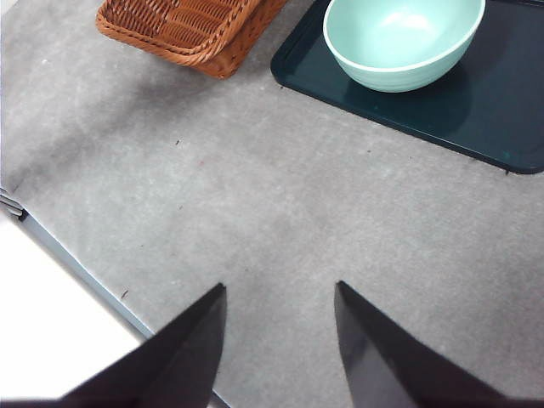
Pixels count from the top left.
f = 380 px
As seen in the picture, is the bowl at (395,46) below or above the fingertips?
In the picture, the bowl at (395,46) is above the fingertips.

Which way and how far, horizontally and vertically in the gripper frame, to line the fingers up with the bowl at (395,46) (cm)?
The alignment correction needed for the bowl at (395,46) in the tool frame is 10.7 cm right and 7.8 cm up.

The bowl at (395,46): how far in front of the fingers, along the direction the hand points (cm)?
27.7 cm in the pointing direction.

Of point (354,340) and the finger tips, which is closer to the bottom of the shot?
Point (354,340) is nearer the bottom of the shot than the finger tips.

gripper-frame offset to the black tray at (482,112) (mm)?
Move 160 mm right, 28 mm up and 205 mm forward.

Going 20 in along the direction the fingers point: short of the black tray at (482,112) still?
no

